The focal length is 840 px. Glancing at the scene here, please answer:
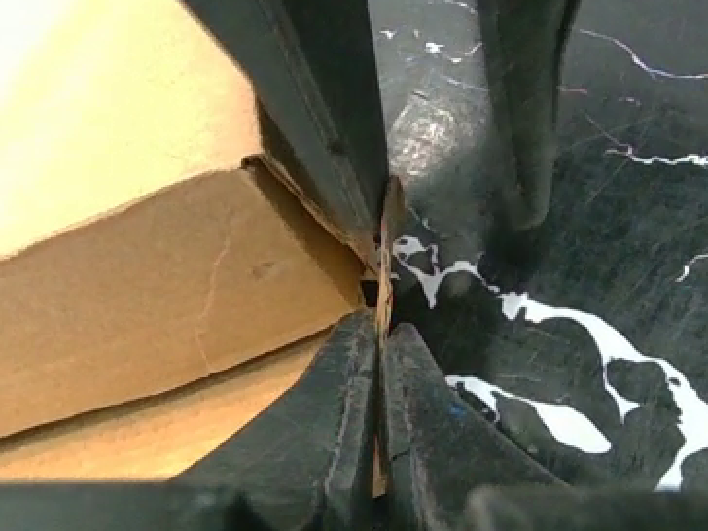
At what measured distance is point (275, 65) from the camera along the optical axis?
116mm

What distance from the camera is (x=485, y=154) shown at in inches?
7.27

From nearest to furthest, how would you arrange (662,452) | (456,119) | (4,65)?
(662,452), (4,65), (456,119)

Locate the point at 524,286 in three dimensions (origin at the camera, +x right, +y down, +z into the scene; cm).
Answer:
(3.5, 0.4, 17.0)

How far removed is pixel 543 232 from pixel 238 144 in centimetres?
6.9

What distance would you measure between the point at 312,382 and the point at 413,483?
3.5 cm

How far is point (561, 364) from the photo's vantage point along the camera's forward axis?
0.16 metres

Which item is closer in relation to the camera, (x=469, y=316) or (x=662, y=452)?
(x=662, y=452)

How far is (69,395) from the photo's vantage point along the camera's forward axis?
0.19 meters

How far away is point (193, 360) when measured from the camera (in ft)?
0.59

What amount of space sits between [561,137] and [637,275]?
36mm

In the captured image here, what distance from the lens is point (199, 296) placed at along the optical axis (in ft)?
0.54

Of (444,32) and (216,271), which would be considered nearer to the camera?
(216,271)

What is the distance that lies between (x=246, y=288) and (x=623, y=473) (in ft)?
0.26

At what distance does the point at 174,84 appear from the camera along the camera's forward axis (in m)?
0.15

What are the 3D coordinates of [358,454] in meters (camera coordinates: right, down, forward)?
(0.001, 0.020, 0.089)

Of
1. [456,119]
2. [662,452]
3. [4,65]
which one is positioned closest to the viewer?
[662,452]

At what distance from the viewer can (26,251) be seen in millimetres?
149

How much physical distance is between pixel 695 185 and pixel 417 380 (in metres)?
0.09

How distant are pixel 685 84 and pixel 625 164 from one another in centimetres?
2.2

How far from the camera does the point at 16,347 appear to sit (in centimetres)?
17.1

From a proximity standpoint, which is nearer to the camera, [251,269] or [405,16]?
[251,269]

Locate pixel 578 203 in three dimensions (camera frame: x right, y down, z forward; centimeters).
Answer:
(4.7, -1.3, 17.3)
